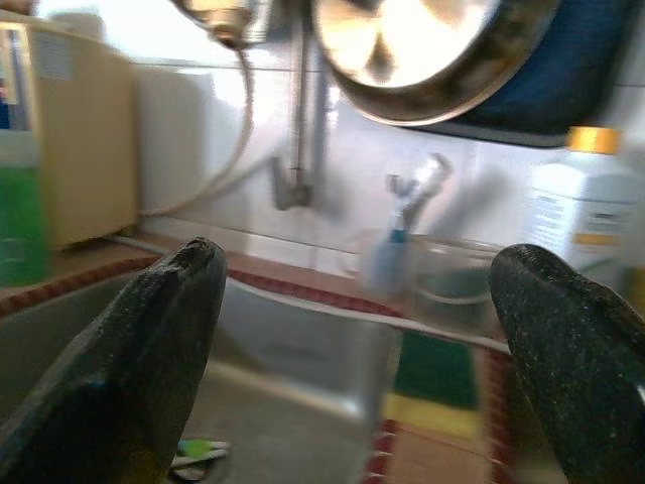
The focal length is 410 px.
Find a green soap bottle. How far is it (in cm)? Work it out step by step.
Location: (23, 231)
Edges: (24, 131), (24, 284)
Apparent span = 284 − 131 = 153 px
Actual span ≈ 16.7 cm
Distance from the camera = focal length × actual span ÷ apparent span = 410 × 16.7 ÷ 153 = 44.8 cm
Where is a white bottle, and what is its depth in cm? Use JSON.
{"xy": [586, 194], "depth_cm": 36.5}
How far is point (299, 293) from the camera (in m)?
0.51
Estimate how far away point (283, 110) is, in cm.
54.8
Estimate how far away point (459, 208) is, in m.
0.50
